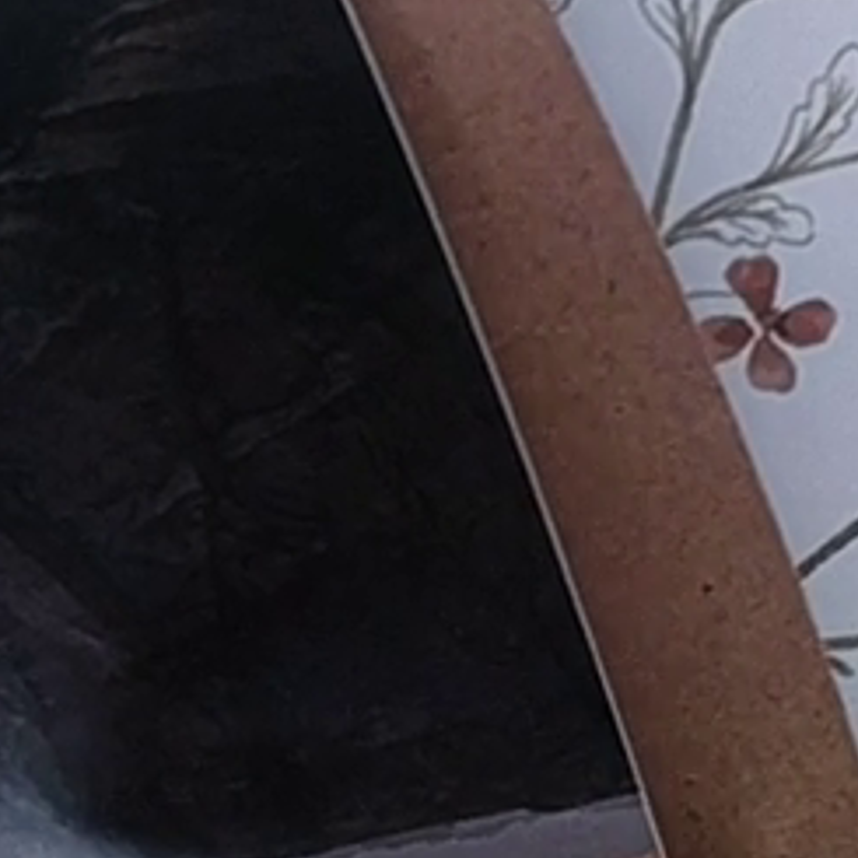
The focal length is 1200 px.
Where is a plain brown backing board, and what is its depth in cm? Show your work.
Location: (733, 723)
Opposite edges: (467, 297), (647, 227)
Apparent span = sqrt((647 - 467)^2 + (297 - 227)^2) = 193 px
Actual span: about 1.7 cm
Depth = focal length * actual span / apparent span = 1200 * 1.7 / 193 = 10.6 cm
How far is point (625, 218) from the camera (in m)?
0.101
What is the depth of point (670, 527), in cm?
10.0
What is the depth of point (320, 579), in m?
0.105
